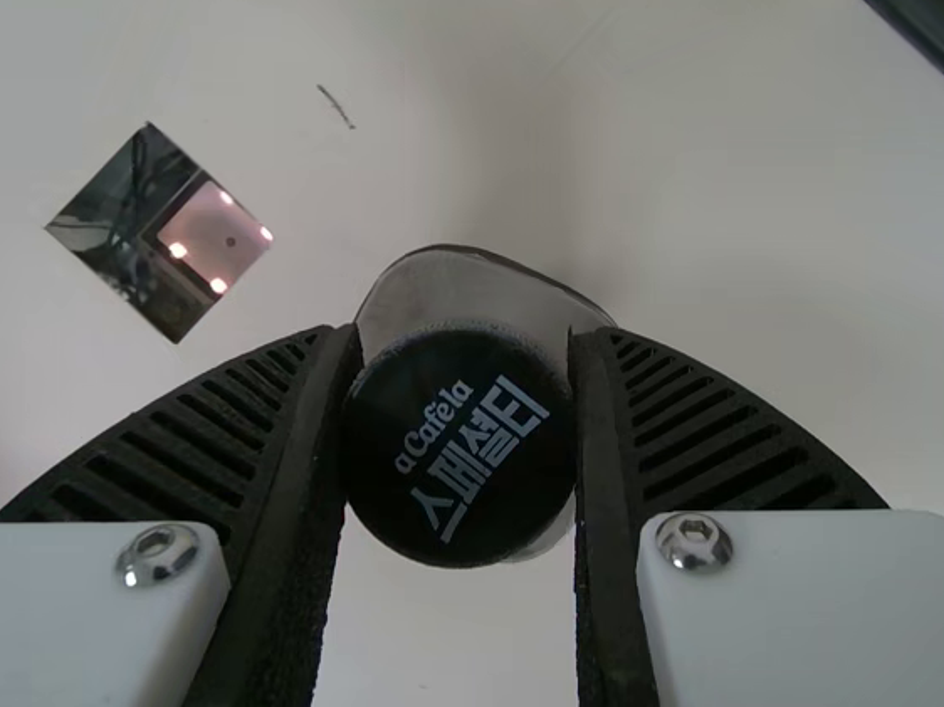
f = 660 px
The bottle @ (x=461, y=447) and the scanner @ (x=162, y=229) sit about 8.6 inches from each other.
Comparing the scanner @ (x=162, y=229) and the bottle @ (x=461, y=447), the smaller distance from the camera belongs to the bottle.
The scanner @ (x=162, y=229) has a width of 2.8 inches.
